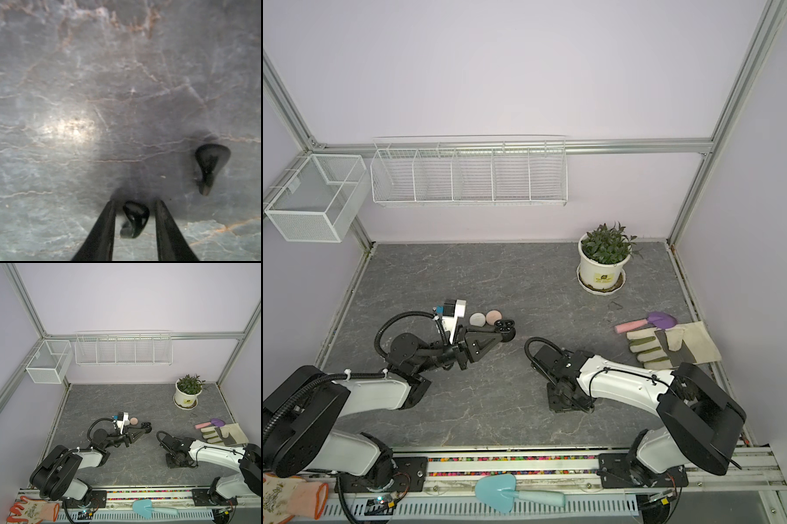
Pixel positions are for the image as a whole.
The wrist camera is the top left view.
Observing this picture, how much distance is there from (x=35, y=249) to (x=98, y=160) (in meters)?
0.09

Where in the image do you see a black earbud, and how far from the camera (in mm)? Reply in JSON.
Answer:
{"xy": [135, 218], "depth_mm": 93}

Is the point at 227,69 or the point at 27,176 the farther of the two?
the point at 27,176

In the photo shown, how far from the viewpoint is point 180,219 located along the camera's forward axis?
3.93 inches

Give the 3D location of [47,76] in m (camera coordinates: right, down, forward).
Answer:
(-0.039, -0.024, 0.068)

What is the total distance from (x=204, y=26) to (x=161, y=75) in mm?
24

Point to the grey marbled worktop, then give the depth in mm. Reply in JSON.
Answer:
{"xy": [14, 67], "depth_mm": 68}

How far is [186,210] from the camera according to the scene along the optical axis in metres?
0.10

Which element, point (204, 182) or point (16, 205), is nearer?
point (204, 182)

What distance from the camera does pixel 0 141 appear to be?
0.270 ft

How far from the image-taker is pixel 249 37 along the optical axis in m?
0.06

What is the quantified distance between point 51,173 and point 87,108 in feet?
0.15

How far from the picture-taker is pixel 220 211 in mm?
96

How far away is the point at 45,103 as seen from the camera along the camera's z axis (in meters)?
0.07

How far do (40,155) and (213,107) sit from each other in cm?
9.6

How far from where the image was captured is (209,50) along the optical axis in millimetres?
61

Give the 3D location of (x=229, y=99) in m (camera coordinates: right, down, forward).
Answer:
(0.048, -0.014, 0.069)

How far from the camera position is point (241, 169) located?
3.27 inches

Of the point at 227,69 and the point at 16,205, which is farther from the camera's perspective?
the point at 16,205
